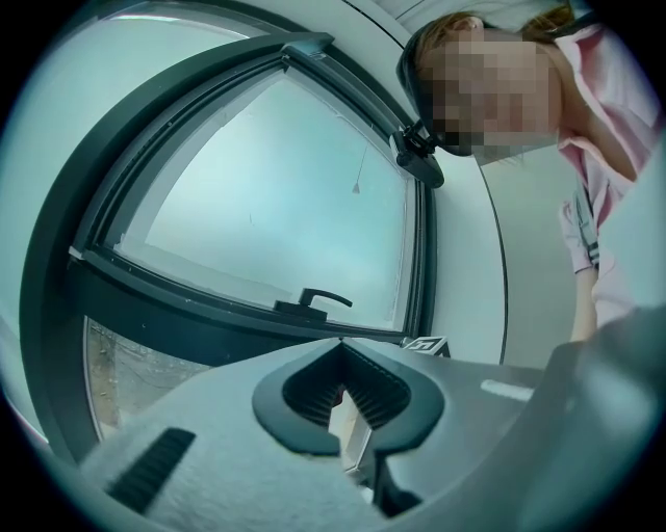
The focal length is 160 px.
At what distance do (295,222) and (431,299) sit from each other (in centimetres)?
52.3

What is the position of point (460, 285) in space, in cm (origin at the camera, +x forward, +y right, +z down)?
(49.0, 44.7, 7.7)

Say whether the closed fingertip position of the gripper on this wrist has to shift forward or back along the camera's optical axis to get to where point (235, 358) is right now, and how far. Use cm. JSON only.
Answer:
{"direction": "forward", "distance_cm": 8.9}

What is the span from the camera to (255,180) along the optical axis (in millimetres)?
303

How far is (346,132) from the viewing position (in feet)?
1.644

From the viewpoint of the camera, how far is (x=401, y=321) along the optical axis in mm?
525

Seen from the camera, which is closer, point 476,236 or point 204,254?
point 204,254

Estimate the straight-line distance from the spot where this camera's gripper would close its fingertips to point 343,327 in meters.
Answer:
0.247

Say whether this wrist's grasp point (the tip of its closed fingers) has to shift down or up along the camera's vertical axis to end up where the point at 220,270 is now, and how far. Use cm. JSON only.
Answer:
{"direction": "up", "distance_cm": 4.1}

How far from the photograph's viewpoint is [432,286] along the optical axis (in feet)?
1.756

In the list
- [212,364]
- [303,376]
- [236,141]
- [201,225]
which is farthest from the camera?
[236,141]

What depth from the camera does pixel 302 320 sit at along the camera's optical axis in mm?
282

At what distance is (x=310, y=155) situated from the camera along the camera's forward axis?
39.7cm

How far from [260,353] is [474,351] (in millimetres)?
606

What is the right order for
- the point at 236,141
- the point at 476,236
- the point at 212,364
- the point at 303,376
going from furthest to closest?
1. the point at 476,236
2. the point at 236,141
3. the point at 212,364
4. the point at 303,376

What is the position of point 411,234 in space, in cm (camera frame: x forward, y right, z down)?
(62.2, 30.9, -12.6)

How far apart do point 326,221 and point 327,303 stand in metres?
0.214

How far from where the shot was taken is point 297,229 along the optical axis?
1.172 ft

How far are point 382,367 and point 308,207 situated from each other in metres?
0.380

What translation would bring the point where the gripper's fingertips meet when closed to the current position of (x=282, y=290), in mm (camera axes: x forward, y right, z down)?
(212, -126, 2)

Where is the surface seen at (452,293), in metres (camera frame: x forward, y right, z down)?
(0.503, 0.420, 0.108)

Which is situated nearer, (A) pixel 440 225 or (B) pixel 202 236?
(B) pixel 202 236

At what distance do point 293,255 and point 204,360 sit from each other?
0.260 metres

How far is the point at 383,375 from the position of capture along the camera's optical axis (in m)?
0.069

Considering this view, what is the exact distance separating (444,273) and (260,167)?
692 millimetres

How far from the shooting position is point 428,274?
55.2 centimetres

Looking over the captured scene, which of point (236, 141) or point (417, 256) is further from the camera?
point (417, 256)
